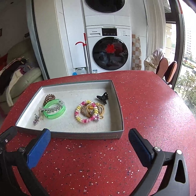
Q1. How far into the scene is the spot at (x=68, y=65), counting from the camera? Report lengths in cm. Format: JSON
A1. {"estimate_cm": 107.3}

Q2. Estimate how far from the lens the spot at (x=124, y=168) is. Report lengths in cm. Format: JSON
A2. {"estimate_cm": 13.7}

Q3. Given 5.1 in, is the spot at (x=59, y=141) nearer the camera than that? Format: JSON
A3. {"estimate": false}

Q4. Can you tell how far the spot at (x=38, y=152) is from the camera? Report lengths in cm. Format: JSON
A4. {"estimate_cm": 6.3}

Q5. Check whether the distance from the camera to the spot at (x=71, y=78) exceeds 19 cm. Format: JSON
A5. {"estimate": true}

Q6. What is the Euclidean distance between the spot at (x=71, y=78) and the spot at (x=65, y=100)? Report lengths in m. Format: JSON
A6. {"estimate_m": 0.190}

